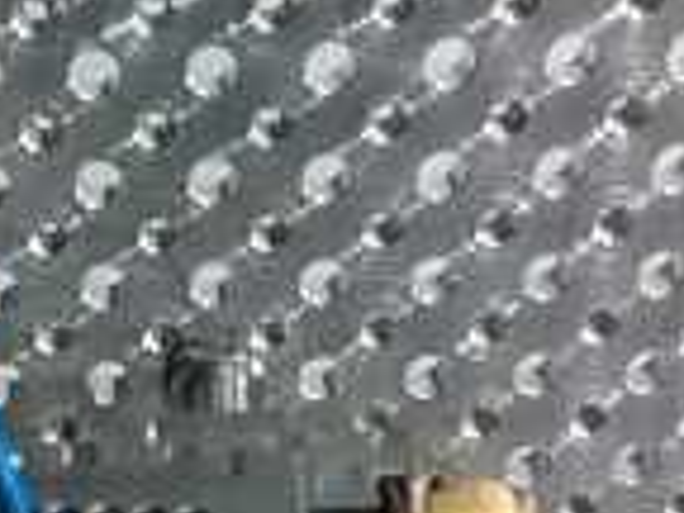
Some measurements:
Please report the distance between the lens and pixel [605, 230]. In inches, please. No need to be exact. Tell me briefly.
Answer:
Pixel [605, 230] is at a depth of 10 inches.
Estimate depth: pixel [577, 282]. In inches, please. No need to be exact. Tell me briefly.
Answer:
The camera sees pixel [577, 282] at a depth of 11 inches.
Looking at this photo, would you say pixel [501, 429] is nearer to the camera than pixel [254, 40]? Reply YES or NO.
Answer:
NO
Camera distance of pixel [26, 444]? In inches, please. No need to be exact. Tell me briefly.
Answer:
The camera is separated from pixel [26, 444] by 11 inches.
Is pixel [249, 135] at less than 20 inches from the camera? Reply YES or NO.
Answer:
YES
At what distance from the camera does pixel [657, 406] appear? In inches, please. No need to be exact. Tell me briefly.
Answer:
The z-distance from the camera to pixel [657, 406] is 11 inches.
